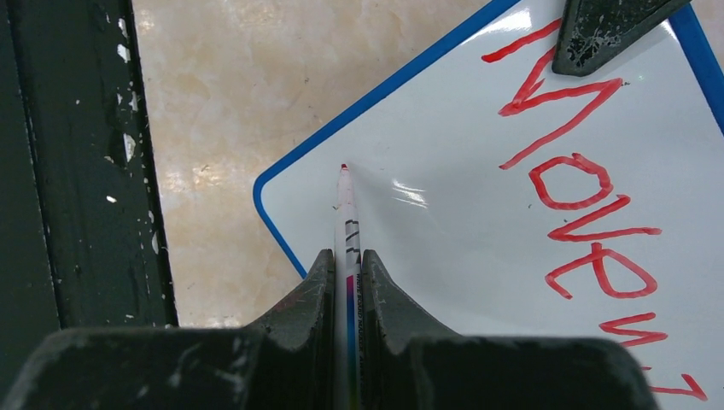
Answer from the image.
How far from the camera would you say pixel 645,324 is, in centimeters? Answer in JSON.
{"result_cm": 15}
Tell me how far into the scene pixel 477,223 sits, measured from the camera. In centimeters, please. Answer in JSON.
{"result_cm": 17}
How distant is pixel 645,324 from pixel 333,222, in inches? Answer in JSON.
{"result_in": 6}
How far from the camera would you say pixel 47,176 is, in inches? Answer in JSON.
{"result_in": 9}
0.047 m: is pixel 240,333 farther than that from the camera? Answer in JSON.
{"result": false}
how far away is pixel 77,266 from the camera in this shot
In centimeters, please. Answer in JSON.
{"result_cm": 24}
